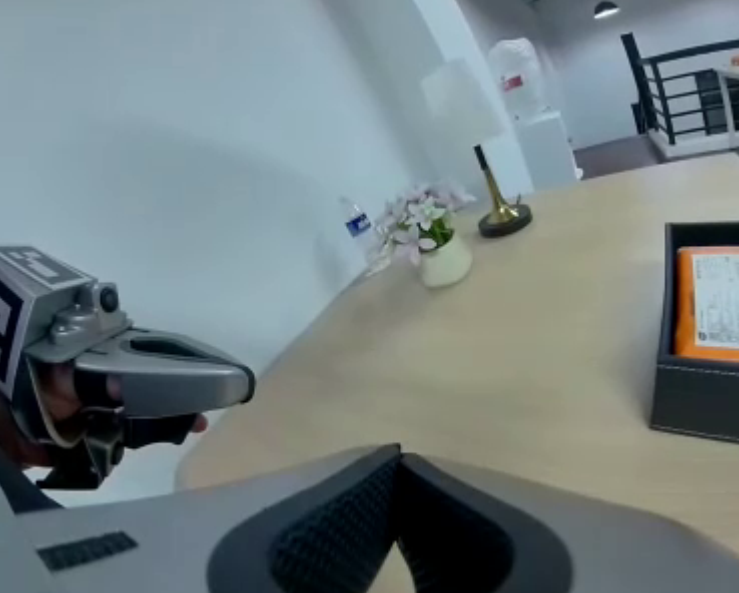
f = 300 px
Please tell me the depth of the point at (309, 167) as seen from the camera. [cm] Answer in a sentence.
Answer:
The camera sees the point at (309, 167) at a depth of 84.0cm.
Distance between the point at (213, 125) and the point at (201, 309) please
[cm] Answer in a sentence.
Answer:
A straight line from the point at (213, 125) to the point at (201, 309) would be 44.8cm long.
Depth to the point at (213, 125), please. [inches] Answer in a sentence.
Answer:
The z-distance from the camera to the point at (213, 125) is 26.0in.
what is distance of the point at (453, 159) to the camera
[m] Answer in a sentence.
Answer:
The estimated depth of the point at (453, 159) from the camera is 1.136m.
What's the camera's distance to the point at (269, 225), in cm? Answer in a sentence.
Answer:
The point at (269, 225) is at a depth of 75.7cm.
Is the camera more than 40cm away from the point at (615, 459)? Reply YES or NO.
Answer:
NO
